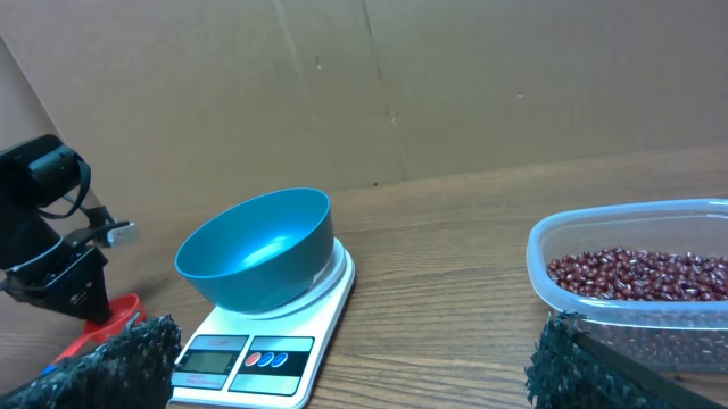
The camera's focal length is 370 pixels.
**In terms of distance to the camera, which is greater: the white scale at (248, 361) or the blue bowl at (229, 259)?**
blue bowl

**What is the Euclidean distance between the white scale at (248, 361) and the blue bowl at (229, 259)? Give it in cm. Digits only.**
14.2

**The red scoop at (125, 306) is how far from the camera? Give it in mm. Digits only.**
476

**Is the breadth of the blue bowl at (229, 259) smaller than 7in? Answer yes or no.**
yes

